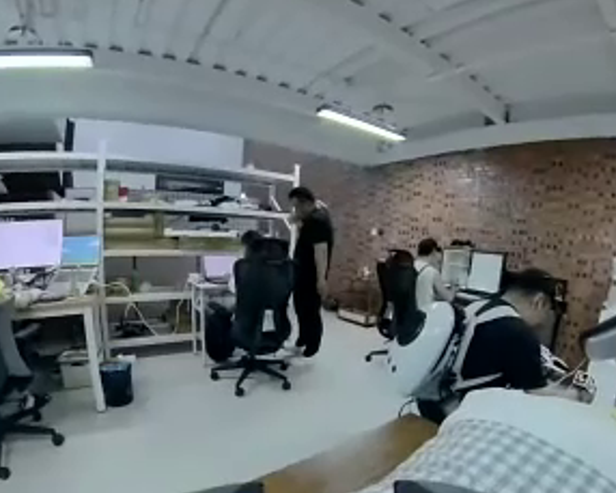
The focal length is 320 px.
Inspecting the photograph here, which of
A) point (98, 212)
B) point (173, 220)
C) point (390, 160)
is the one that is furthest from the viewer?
point (390, 160)

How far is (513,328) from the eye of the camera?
113.4cm

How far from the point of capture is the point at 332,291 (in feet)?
19.577

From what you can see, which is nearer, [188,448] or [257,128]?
[188,448]

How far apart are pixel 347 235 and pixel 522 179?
3.017m

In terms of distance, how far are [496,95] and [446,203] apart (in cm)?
150.3

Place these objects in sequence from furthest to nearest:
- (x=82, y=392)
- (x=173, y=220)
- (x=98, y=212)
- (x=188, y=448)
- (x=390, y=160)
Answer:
1. (x=390, y=160)
2. (x=173, y=220)
3. (x=98, y=212)
4. (x=82, y=392)
5. (x=188, y=448)

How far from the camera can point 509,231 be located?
357.6 cm

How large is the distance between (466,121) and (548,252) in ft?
6.743

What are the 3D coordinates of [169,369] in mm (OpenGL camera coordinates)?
(-1232, -1020, -2602)

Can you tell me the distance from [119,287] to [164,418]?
148.2 centimetres

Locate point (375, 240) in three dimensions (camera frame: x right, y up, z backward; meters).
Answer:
(1.089, 0.124, -5.290)

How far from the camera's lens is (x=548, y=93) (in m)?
3.081

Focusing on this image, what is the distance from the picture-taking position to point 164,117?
143.60 inches

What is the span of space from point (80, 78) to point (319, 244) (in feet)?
9.922

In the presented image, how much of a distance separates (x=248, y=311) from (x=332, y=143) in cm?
331.9

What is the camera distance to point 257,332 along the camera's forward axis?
2334mm

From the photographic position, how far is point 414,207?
4.766 metres

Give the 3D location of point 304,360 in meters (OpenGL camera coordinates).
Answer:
(-0.039, -1.108, -3.061)

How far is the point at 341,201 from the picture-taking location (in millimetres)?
6113

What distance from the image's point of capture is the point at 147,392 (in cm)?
213.5

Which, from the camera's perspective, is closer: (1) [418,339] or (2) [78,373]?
(1) [418,339]
